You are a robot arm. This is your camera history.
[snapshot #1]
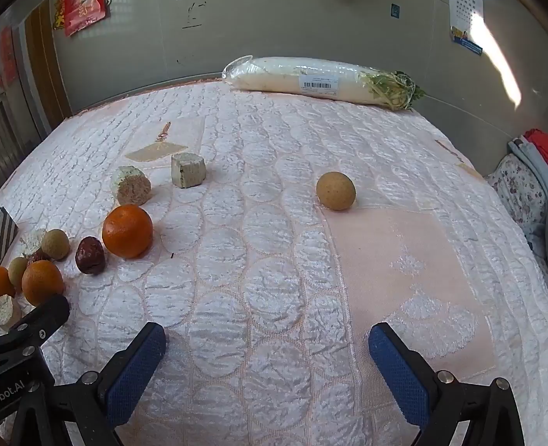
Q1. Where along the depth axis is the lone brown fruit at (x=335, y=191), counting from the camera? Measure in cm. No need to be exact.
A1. ~16cm

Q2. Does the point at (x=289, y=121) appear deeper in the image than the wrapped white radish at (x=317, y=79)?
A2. no

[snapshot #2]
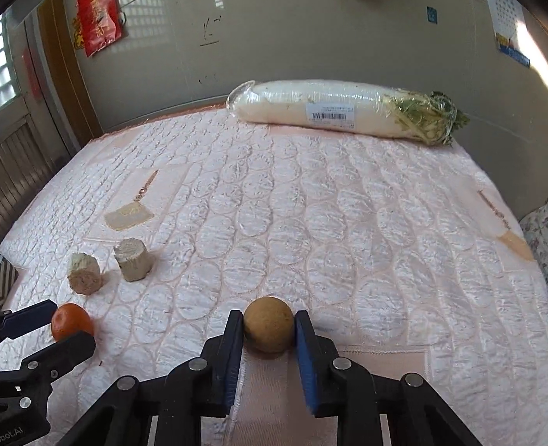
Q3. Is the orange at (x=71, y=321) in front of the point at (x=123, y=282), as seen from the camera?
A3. yes

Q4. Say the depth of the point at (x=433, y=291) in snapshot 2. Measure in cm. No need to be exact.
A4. ~12cm

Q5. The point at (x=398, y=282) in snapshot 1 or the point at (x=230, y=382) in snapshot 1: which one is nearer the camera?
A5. the point at (x=230, y=382) in snapshot 1

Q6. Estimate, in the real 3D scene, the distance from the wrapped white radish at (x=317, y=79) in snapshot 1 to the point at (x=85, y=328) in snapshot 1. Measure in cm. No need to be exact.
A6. ~40cm

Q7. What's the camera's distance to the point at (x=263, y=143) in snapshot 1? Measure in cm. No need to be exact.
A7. ~23cm

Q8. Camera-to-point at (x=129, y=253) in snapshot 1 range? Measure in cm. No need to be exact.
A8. ~13cm

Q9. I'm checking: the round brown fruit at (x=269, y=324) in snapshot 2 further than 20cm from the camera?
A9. no

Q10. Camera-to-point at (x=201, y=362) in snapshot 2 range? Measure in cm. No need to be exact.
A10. ~7cm

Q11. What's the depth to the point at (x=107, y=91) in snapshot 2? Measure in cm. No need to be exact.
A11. ~55cm

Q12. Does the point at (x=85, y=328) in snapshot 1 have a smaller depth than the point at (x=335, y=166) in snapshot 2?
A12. yes

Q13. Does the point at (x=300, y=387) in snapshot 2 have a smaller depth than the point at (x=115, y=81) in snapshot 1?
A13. yes

